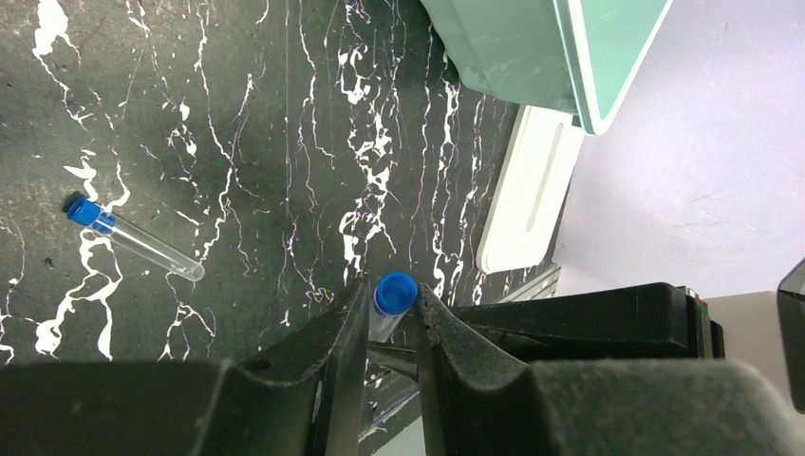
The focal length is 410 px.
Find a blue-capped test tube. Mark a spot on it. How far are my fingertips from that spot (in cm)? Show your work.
Where the fingertips would meet: pixel (388, 281), depth ≈ 14.9 cm
Blue-capped test tube: pixel (87, 214), depth ≈ 21.3 cm
Forward = object depth − fingertip depth = 21.3 − 14.9 = 6.4 cm
Right of the fingertips ≈ -15.9 cm
Down from the fingertips ≈ -2.7 cm
Distance = √(forward² + right² + down²) = √(6.4² + (-15.9)² + (-2.7)²) = 17.4 cm
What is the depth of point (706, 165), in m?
0.632
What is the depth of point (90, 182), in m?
0.218
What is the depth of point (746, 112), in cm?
58.6
